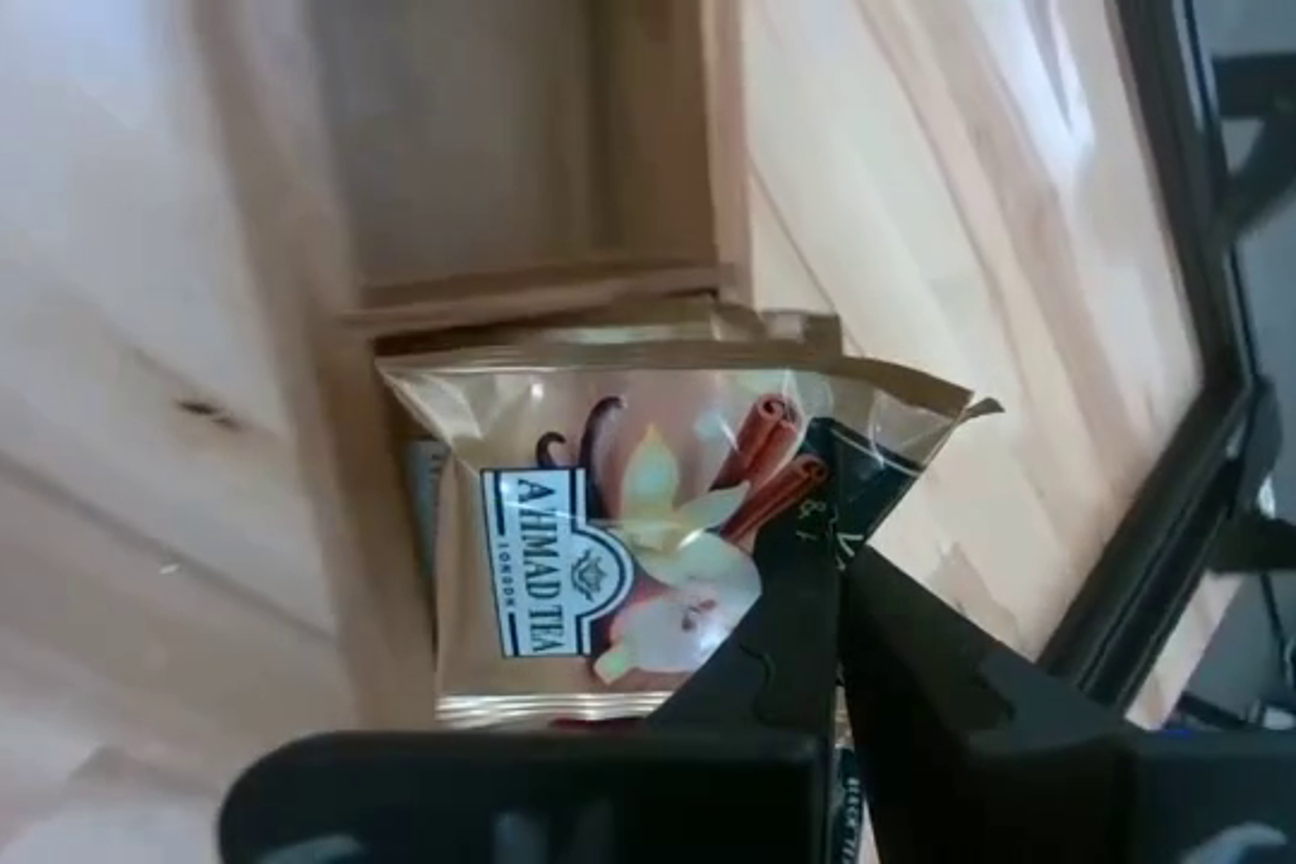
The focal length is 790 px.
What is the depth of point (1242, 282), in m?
0.369
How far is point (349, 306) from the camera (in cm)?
15.2
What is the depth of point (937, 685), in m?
0.066
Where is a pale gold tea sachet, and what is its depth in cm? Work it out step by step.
Pixel: (601, 541)
Endpoints: (435, 547), (915, 478)
Apparent size = √((915 − 435)² + (547 − 478)²) = 485 px
Real size ≈ 6.5 cm
Depth = focal length × real size / apparent size = 790 × 6.5 / 485 = 10.6 cm
